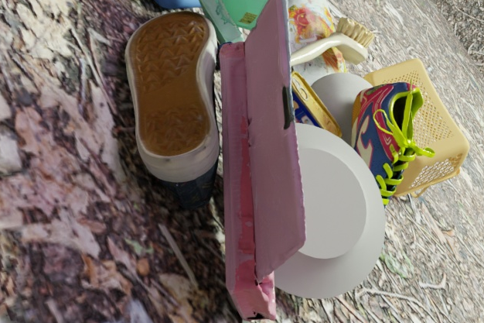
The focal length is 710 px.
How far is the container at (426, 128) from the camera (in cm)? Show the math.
Edges: (404, 61), (435, 184)
True size ≈ 19.6 cm
Apparent size = √((435 - 404)² + (184 - 61)²) = 127 px
Distance = focal length · true size / apparent size = 710 · 19.6 / 127 = 109.6 cm
